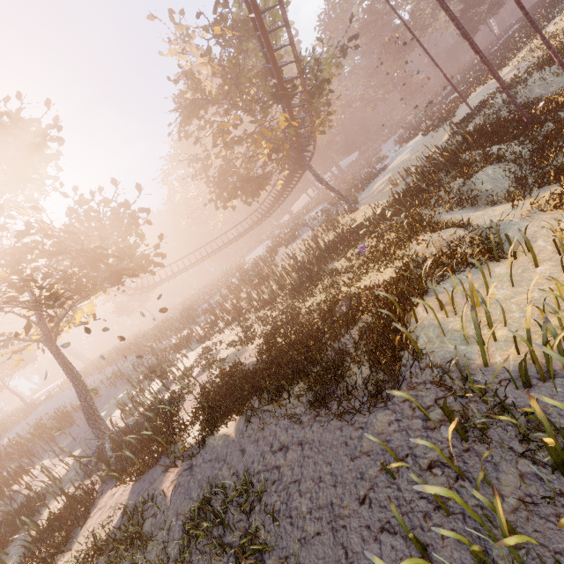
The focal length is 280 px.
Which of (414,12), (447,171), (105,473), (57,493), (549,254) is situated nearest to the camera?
(549,254)

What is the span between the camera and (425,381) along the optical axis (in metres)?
5.38

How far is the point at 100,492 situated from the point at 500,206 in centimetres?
1792

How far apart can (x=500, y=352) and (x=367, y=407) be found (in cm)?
260

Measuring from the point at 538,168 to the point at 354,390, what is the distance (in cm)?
1183

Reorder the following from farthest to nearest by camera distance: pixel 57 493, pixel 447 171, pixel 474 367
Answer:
pixel 447 171 > pixel 57 493 > pixel 474 367

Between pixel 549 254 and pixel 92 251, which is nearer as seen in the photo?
pixel 549 254

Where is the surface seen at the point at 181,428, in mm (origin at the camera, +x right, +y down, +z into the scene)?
(-3613, 5301, 10188)

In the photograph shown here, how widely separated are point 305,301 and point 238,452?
830cm

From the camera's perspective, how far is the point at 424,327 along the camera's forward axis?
691 cm

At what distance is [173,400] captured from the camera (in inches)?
498

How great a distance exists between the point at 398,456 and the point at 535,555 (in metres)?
1.83

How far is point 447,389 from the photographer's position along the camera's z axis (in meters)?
4.93

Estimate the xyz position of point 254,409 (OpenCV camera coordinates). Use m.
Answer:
(-0.84, 3.85, 8.52)

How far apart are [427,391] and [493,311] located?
284 centimetres

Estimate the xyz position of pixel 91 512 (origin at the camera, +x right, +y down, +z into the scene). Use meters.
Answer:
(-6.19, 7.48, 9.16)

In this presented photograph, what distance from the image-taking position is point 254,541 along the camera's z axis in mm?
4852

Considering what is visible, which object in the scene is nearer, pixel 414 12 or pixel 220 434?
pixel 220 434

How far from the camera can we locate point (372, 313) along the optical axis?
8961 millimetres

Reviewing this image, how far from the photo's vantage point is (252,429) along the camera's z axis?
739 centimetres

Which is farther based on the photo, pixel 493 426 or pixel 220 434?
pixel 220 434

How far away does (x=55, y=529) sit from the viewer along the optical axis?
9414 millimetres

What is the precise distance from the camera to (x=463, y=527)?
328cm
